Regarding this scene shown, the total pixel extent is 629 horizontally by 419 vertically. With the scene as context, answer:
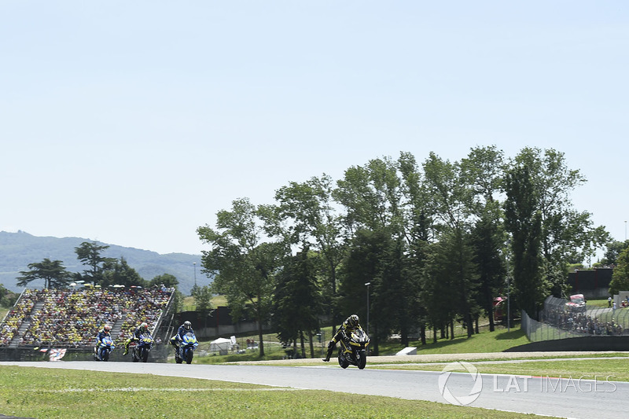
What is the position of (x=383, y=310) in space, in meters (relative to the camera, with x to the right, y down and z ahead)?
(7.11, 10.48, 72.19)

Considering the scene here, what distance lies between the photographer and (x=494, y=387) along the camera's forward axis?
65.1ft

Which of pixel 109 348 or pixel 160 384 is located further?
pixel 109 348

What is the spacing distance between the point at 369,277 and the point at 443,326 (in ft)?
30.5

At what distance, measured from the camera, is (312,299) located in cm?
7750

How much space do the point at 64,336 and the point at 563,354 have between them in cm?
5377

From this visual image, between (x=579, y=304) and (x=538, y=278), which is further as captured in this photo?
(x=538, y=278)

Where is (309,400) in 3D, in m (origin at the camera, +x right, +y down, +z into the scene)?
(-0.12, 4.51, 16.50)

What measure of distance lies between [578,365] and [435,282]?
41.5 meters

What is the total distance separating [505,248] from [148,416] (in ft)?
232

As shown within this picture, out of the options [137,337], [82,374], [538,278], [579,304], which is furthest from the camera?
[538,278]

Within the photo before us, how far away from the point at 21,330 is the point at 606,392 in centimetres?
7265

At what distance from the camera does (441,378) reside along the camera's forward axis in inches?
886

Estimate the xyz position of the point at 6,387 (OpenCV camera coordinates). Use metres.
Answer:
(-7.97, 4.60, 18.09)

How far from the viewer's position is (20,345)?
70.1 metres

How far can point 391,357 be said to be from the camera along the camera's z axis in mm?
39469

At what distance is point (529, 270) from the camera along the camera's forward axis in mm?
66188

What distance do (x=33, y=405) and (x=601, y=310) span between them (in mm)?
44004

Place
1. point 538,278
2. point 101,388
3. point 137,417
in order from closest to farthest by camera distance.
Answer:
point 137,417, point 101,388, point 538,278

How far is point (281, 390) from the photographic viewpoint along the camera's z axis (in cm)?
1914

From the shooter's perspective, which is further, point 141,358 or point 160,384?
point 141,358

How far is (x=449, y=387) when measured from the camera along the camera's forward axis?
19.9m

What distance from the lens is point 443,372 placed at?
82.2ft
